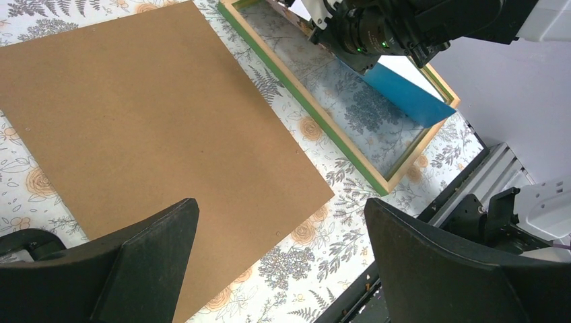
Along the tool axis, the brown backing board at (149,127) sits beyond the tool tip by 211 mm.
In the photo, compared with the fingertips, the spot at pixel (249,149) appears higher.
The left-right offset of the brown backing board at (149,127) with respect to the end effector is 186 mm left.
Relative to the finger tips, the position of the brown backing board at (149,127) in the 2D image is higher.
